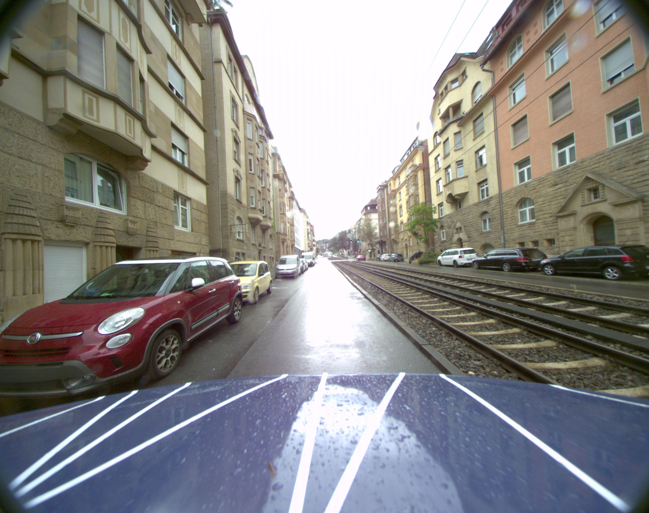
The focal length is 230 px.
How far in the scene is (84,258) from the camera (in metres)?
6.56

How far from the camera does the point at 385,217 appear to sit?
193ft

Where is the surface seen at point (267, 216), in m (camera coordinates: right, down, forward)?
(-6.41, -4.64, 25.04)

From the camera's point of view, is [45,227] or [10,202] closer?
[10,202]

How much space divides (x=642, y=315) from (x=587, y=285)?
5.63 meters

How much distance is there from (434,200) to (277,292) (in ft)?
98.7

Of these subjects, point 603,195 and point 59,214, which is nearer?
point 59,214

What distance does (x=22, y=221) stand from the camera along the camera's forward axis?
5078 mm

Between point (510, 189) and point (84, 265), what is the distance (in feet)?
88.6

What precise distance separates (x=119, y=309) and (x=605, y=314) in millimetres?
9932

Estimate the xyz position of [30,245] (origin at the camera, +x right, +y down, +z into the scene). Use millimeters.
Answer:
(-6634, -313, 5128)

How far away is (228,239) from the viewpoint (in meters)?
16.3

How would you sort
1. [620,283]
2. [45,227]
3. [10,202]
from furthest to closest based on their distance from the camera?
[620,283] → [45,227] → [10,202]

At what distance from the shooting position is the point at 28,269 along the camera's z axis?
5.12m

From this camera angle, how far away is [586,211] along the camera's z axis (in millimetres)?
13928

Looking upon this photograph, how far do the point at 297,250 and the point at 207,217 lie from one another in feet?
135

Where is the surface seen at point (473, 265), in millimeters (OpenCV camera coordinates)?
(11360, 495, 17475)

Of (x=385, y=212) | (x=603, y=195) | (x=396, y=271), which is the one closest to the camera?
(x=603, y=195)

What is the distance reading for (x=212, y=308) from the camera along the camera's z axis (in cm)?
445

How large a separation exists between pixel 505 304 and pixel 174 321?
8415 mm

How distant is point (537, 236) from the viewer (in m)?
17.3

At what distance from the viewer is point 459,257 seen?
19.4 meters
